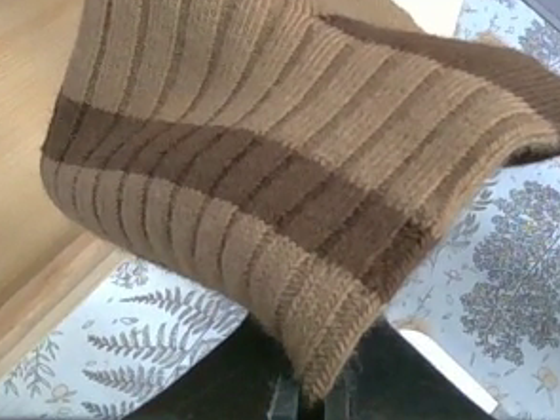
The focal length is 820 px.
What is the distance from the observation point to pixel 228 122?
0.109m

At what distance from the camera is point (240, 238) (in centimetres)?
9.9

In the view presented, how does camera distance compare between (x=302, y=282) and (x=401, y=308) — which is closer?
(x=302, y=282)

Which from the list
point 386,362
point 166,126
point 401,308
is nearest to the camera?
point 386,362

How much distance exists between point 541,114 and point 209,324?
41.2 cm

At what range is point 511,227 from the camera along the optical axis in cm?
58.4

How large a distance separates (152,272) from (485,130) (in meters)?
0.422

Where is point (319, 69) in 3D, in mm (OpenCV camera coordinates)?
(5, -19, 109)

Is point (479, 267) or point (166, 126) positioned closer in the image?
point (166, 126)

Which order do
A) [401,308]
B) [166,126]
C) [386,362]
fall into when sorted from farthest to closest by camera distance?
[401,308] → [166,126] → [386,362]

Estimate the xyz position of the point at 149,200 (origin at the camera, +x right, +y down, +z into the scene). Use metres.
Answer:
(-0.017, -0.001, 0.110)

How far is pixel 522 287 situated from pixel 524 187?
0.084 metres

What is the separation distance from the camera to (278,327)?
95 mm

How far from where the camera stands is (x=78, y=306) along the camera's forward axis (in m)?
0.481

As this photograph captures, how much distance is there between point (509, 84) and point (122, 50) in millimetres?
57

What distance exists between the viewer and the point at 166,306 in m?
0.493

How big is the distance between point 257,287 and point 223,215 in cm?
1.1

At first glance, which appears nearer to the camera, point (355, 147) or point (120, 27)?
point (355, 147)

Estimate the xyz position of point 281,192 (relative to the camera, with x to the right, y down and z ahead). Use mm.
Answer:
(0, -2, 99)

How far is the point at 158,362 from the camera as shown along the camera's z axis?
477mm

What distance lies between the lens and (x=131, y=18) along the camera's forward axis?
12.1cm

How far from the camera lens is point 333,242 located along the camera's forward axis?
0.093 meters

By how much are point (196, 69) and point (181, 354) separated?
0.383 metres
